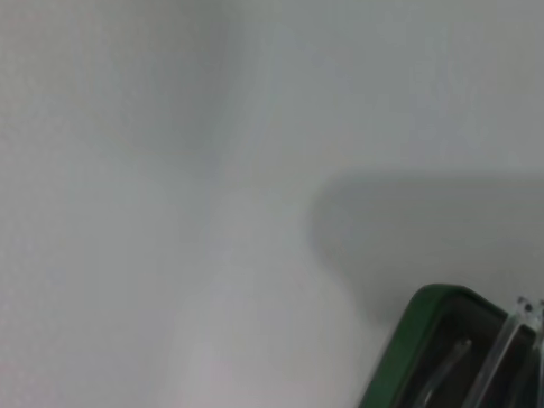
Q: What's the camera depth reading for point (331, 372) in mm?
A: It's roughly 209 mm from the lens.
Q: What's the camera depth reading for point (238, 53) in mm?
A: It's roughly 212 mm from the lens.
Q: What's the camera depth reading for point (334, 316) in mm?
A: It's roughly 211 mm from the lens.
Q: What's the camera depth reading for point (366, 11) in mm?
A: It's roughly 224 mm from the lens.
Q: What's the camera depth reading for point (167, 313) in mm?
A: It's roughly 199 mm from the lens.
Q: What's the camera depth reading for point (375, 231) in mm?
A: It's roughly 218 mm from the lens.
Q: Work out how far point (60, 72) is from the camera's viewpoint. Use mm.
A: 198 mm from the camera.
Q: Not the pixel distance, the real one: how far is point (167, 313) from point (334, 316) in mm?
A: approx 52 mm
